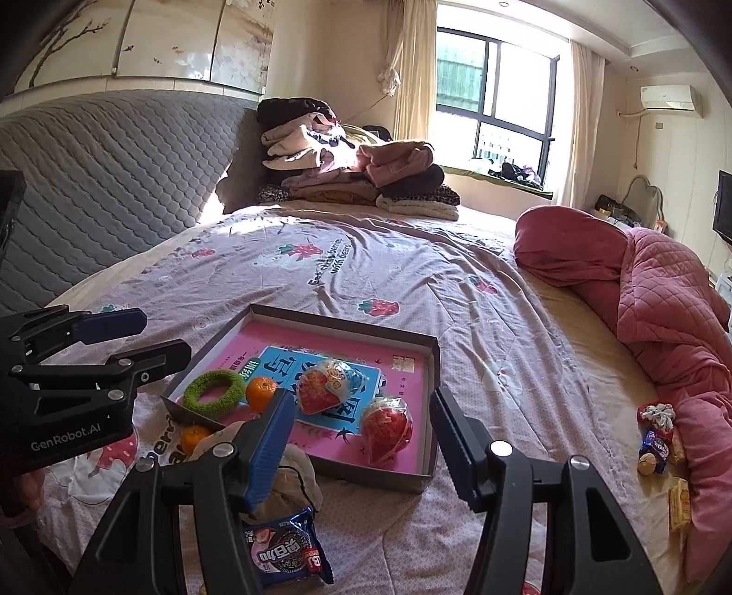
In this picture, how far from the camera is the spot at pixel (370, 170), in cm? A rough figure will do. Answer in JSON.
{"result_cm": 121}
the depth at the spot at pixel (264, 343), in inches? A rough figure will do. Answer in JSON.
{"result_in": 16}
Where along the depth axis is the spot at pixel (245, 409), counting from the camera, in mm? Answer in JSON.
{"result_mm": 287}
